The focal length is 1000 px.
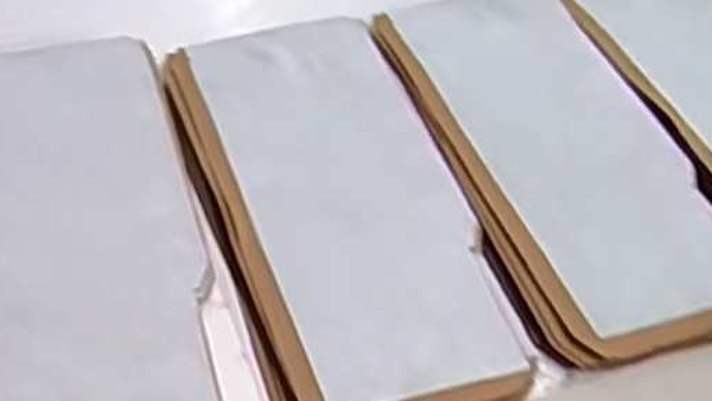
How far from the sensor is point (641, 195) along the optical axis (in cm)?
47.2

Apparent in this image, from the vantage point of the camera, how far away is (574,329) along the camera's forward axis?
0.423 meters

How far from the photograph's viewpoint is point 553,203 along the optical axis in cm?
46.0

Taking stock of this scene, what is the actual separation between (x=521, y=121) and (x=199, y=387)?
20.8 cm

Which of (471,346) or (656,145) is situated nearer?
(471,346)

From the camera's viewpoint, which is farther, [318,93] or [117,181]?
[318,93]

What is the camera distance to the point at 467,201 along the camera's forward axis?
459mm

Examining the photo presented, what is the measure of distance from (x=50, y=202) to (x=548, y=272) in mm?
216

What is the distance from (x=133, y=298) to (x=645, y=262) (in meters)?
0.221

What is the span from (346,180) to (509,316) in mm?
96

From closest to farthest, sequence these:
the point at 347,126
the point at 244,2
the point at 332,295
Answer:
the point at 332,295, the point at 347,126, the point at 244,2

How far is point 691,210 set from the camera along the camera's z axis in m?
0.470

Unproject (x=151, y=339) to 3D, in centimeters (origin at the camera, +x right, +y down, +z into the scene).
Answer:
(-8.1, 5.5, 39.3)

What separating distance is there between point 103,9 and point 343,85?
0.143 meters

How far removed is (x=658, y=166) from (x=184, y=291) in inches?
9.08

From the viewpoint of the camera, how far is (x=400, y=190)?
45.7 centimetres

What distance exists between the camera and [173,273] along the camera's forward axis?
1.368ft

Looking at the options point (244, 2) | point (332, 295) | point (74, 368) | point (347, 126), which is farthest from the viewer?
point (244, 2)

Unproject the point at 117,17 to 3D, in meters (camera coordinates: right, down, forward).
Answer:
(-0.128, -0.099, 0.533)

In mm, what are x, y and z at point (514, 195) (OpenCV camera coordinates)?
(71, -2, 459)

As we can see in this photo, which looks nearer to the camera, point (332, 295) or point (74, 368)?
point (74, 368)

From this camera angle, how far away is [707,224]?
468mm

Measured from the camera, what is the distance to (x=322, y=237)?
44.2cm
